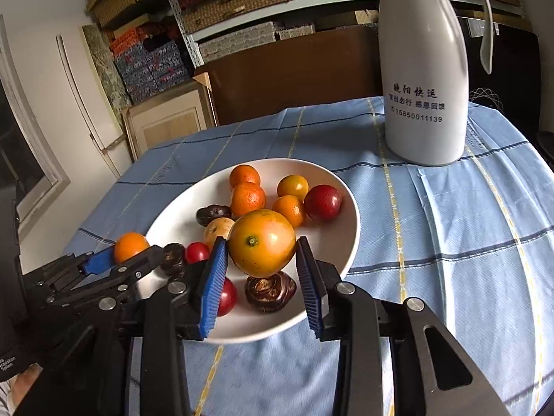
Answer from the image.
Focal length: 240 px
**If you swept your eyes down from the top edge of the picture, which of the orange at column 261, row 240 or the tall white thermos jug would you come to first?
A) the tall white thermos jug
B) the orange**
A) the tall white thermos jug

**If you rotated the image a half turn, which side of the orange at column 261, row 240 would the tall white thermos jug be on, left or right?
A) left
B) right**
A) left

**If the tall white thermos jug and the orange at column 261, row 240 swapped places, on which side of the orange at column 261, row 240 would the tall white thermos jug then be in the image, right or left?
A) left
B) right**
A) left

**If the tall white thermos jug and the orange at column 261, row 240 were slid sideways until both sat on one line of sight from the camera, which would be hidden behind the other, the tall white thermos jug or the orange at column 261, row 240?
A) the orange
B) the tall white thermos jug**
B) the tall white thermos jug

**If a second camera were placed far out along the first camera's view direction, facing back at it, which object would it see as closer, the tall white thermos jug or the orange at column 261, row 240?
A) the tall white thermos jug
B) the orange**
A) the tall white thermos jug

